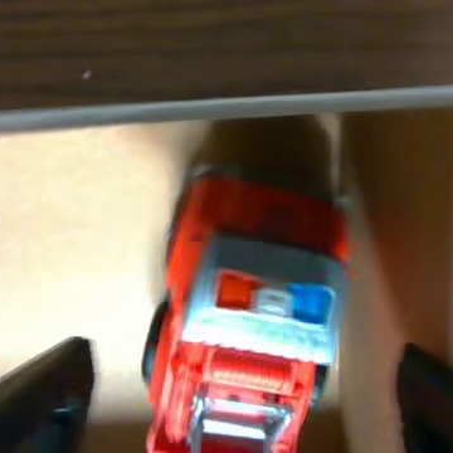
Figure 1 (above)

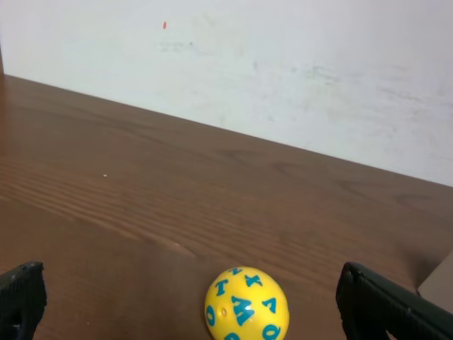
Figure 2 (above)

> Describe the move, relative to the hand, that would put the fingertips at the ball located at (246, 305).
1.6 inches right / 4.2 inches down / 3.1 inches forward
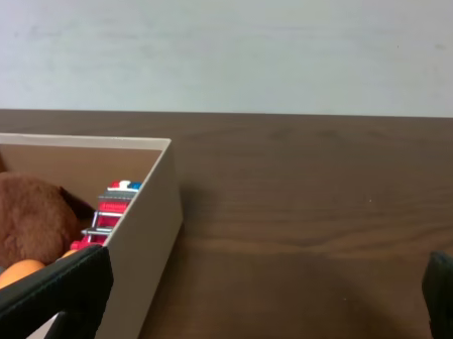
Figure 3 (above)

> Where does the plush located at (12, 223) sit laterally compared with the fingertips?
7.6 inches left
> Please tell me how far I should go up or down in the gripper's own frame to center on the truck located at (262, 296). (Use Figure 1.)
0.5 inches up
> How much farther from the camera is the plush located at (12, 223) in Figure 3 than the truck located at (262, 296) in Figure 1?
5.8 inches
